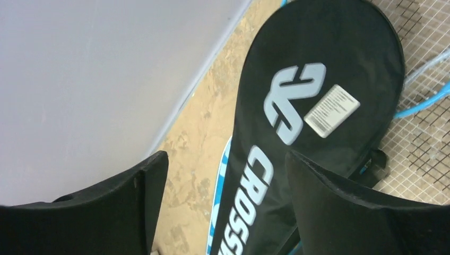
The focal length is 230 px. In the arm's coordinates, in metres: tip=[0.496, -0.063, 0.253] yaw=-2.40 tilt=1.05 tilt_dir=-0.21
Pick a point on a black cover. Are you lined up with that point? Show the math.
Black cover: at (335, 34)
Going straight down, the gripper lands at: (336, 132)
Error right in the picture ≈ -0.006 m
Error up in the picture ≈ 0.114 m
Picture right, in the arm's axes = (cos(yaw), sin(yaw)) = (cos(-2.40), sin(-2.40)) = (-0.737, -0.675)
Picture up, in the arm's axes = (-sin(yaw), cos(yaw)) = (0.675, -0.737)
Move = error right × picture right + error up × picture up = -0.006 × (-0.737, -0.675) + 0.114 × (0.675, -0.737) = (0.081, -0.080) m
New position = tip + move = (0.496, -0.063) + (0.081, -0.080) = (0.577, -0.143) m
Distance to move = √(0.081² + (-0.080)²) = 0.114 m
Lined up (within 0.02 m)? 0.114 ≥ 0.02, so no
